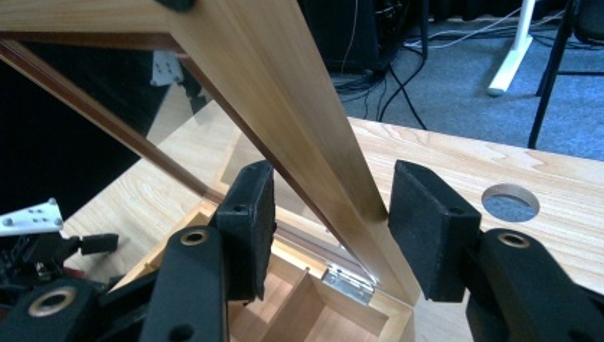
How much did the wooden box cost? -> The photo can't tell us that.
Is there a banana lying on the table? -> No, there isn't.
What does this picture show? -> Two black gripper fingers reach toward the raised, wood-framed clear lid of a compartmented wooden box on a light wood table, with blue carpet and cables beyond.
How far off is pixel (444, 261) from the small metal hinge @ (349, 282)? -> ~16.4 cm
